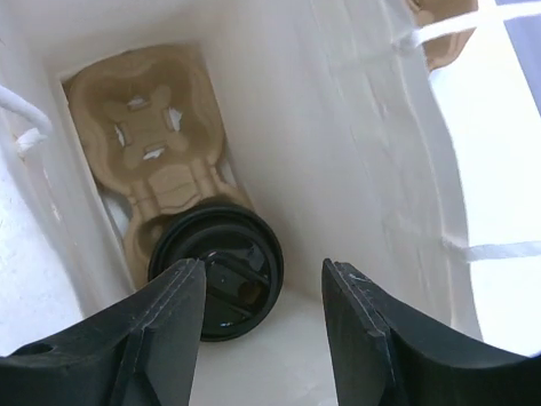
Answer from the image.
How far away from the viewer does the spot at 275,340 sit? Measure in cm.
Approx. 28.3 centimetres.
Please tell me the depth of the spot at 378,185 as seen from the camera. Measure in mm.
Approx. 221 millimetres.
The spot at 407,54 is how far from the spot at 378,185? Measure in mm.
Approx. 65 millimetres.
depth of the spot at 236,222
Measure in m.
Approx. 0.282 metres.
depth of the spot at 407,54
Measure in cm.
Approx. 18.1 centimetres.
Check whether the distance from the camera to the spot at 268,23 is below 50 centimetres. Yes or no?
Yes.
